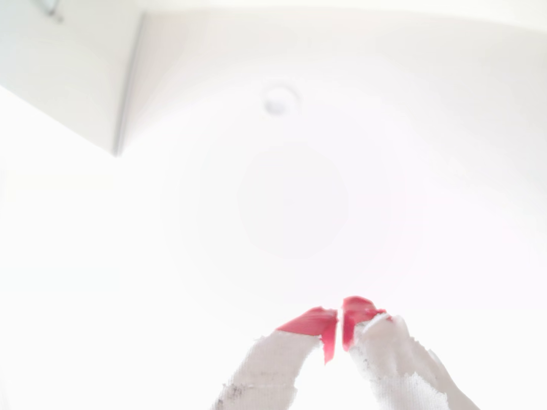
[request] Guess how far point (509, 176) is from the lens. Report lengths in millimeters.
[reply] Depth: 769 millimeters.
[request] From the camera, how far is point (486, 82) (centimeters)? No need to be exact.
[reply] That's 80 centimeters.
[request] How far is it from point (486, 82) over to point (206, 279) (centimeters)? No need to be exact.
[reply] That's roughly 65 centimeters.
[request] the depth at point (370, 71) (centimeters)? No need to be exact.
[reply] Its depth is about 83 centimeters.
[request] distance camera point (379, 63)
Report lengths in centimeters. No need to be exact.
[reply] Point (379, 63) sits about 83 centimeters away.
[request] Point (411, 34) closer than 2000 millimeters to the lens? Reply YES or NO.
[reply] YES
